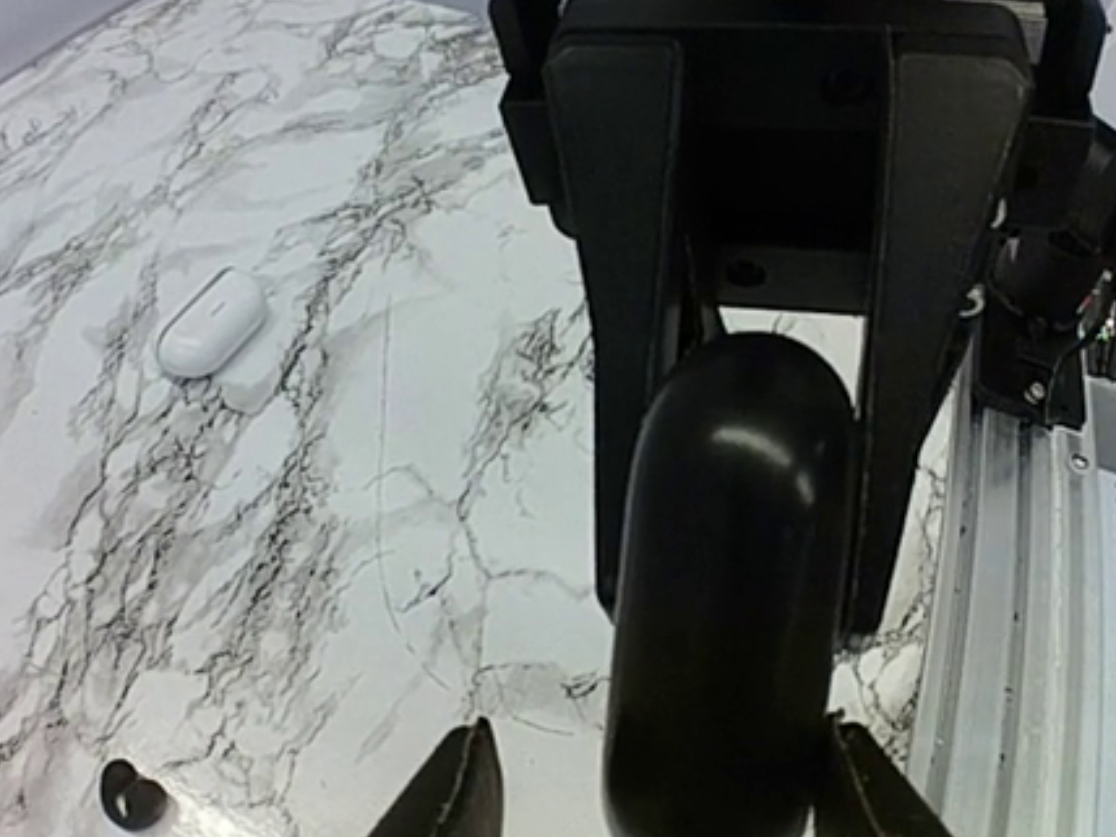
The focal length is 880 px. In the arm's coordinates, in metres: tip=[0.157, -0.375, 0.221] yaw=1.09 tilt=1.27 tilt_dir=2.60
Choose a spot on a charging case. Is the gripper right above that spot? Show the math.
Charging case: pixel (723, 632)
Going straight down, the gripper lands at: (655, 767)
Error right in the picture ≈ 0.002 m
Error up in the picture ≈ 0.007 m
Picture right, in the arm's axes = (cos(yaw), sin(yaw)) = (cos(1.09), sin(1.09)) = (0.462, 0.887)
Picture up, in the arm's axes = (-sin(yaw), cos(yaw)) = (-0.887, 0.462)
Move = error right * picture right + error up * picture up = 0.002 * (0.462, 0.887) + 0.007 * (-0.887, 0.462) = (-0.005, 0.005) m
Target = tip + move = (0.157, -0.375) + (-0.005, 0.005) = (0.152, -0.370) m
Distance to move = sqrt((-0.005)^2 + 0.005^2) = 0.007 m
Lined up (within 0.02 m)? 0.007 < 0.02, so yes
